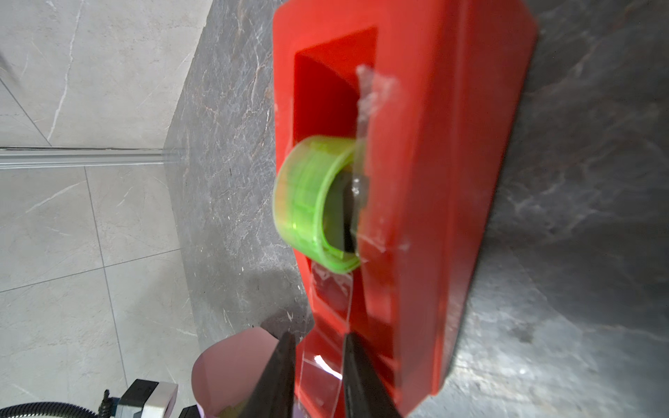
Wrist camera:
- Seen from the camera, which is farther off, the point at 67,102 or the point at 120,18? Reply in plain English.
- The point at 67,102.
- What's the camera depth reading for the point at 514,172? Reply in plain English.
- The camera is 8.7 centimetres from the point at 514,172.
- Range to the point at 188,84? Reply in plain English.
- That's 37.7 centimetres.
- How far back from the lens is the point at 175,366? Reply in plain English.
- Maybe 71.6 centimetres.
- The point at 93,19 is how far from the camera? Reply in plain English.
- About 29.1 centimetres.
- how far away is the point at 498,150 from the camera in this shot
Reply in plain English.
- It's 7.8 centimetres away.
